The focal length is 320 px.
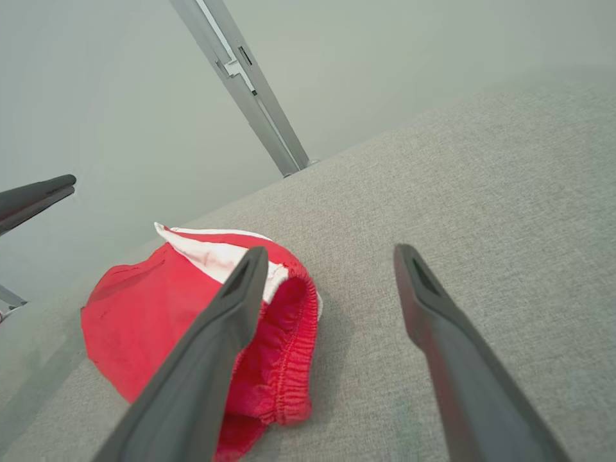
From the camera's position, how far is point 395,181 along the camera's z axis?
296mm

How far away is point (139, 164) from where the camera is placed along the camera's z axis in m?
0.726

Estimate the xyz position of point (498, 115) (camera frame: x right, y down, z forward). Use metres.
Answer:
(0.191, -0.115, 0.306)

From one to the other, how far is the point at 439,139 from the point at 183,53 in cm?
50.9

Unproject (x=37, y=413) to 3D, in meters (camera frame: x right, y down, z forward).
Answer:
(-0.254, 0.172, 0.292)

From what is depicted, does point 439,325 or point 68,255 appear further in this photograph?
point 68,255

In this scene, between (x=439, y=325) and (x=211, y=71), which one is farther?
(x=211, y=71)

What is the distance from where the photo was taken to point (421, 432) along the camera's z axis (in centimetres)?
15.0

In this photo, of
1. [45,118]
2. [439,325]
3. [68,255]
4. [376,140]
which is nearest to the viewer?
[439,325]

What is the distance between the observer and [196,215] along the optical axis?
0.813 metres

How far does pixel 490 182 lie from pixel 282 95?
0.502 meters

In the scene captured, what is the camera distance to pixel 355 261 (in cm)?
24.4

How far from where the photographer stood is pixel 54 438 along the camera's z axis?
25.9cm

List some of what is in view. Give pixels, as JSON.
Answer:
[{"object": "garment", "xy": [165, 315]}]

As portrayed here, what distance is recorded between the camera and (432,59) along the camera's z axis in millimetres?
590

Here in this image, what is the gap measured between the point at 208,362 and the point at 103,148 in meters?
0.791

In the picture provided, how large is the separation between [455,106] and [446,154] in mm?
111

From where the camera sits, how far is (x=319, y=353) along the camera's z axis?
7.96 inches
